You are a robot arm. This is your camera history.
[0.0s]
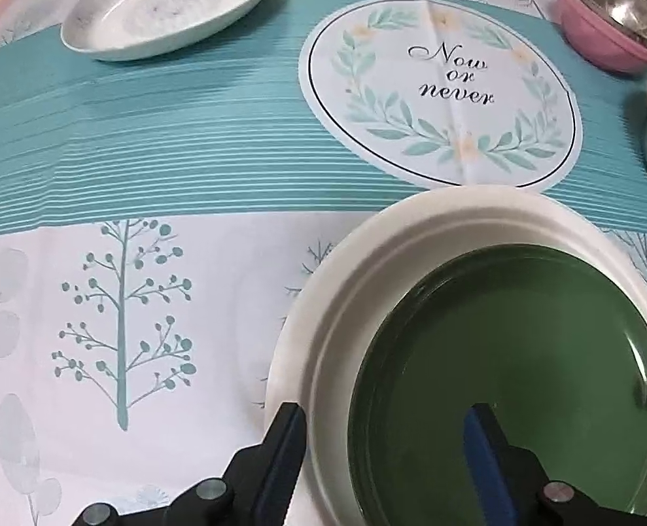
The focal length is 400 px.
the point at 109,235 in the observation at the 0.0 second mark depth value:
7.7 in
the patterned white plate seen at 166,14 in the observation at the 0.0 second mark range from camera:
10.1 in
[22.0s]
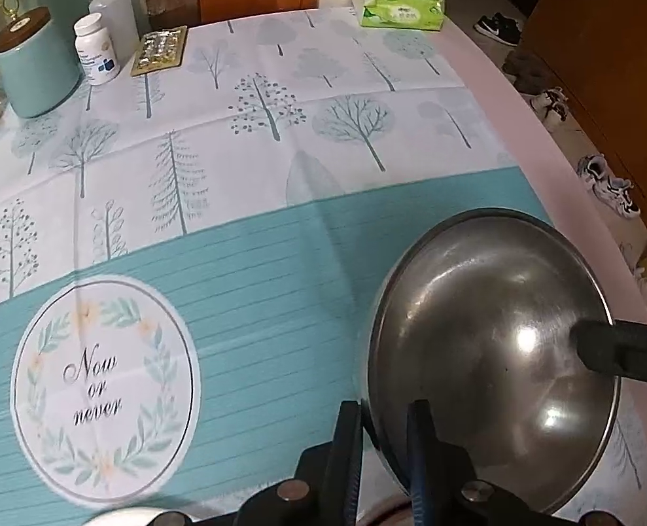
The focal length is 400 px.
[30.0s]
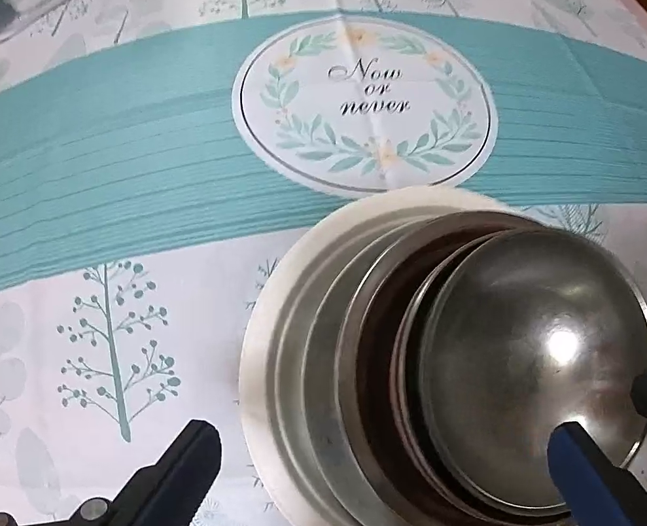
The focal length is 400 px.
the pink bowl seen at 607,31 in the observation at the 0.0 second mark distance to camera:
8.6 in
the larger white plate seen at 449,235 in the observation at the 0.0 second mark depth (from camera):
7.3 in
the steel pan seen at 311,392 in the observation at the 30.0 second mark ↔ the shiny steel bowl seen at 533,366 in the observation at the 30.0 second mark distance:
3.7 in
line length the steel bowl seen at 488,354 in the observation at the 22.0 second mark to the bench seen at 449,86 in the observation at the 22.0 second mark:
17.9 in
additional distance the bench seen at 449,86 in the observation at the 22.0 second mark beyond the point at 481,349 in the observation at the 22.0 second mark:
13.6 in
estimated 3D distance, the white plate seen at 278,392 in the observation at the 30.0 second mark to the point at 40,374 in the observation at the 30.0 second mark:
6.2 in
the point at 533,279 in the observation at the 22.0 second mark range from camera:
5.7 in
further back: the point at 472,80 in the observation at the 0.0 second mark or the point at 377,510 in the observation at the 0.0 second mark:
the point at 472,80 in the observation at the 0.0 second mark
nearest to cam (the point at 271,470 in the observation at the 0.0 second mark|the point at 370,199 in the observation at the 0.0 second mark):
the point at 271,470 in the observation at the 0.0 second mark
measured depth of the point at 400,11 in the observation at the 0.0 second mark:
10.7 in
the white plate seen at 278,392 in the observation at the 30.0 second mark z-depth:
7.4 in
